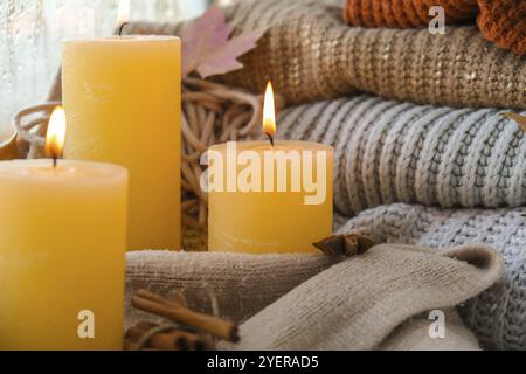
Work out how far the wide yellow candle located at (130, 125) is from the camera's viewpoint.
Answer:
90.7 centimetres
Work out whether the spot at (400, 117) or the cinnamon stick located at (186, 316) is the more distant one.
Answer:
the spot at (400, 117)
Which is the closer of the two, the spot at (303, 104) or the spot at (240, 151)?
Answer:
the spot at (240, 151)
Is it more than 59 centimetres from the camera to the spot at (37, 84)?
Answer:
yes
